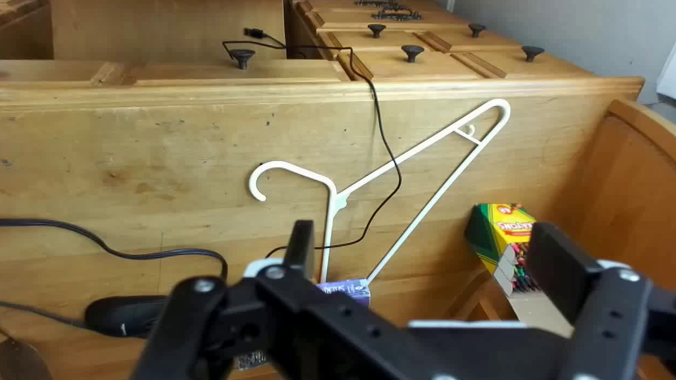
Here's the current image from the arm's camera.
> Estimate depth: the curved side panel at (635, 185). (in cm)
about 50 cm
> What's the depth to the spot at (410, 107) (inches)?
about 18 in
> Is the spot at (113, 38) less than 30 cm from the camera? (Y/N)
N
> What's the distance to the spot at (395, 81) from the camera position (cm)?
about 45 cm
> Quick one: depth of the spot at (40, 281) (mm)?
about 482 mm
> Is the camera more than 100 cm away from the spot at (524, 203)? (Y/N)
N
